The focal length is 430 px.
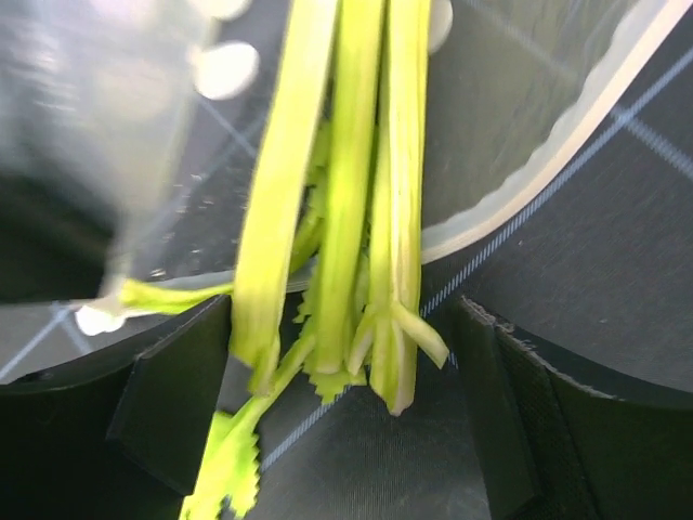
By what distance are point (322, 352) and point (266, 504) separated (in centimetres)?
6.0

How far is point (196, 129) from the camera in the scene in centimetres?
17.8

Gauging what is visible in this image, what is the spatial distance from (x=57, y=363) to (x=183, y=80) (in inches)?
5.11

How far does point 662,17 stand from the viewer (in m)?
0.155

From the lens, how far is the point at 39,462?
0.060m

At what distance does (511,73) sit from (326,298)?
4.36 inches

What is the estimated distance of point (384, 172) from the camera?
0.477 feet

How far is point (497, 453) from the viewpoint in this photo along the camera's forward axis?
0.353 feet

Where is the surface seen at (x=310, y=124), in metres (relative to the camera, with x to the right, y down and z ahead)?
(-0.012, -0.043, 0.134)

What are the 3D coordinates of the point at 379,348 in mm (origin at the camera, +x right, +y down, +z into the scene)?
(10, 30, 142)

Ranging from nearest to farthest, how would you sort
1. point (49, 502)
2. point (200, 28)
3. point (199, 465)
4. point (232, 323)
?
point (49, 502)
point (199, 465)
point (232, 323)
point (200, 28)

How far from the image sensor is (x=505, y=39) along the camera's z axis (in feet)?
0.536

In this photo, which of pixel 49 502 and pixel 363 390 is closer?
pixel 49 502

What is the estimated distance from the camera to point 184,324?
11.3 centimetres

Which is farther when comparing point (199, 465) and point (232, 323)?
point (232, 323)

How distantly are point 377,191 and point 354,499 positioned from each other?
0.107m

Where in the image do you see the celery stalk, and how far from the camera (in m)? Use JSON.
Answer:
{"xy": [357, 217], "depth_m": 0.146}

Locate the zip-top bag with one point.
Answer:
[130,108]

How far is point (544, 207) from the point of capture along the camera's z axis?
0.152 metres
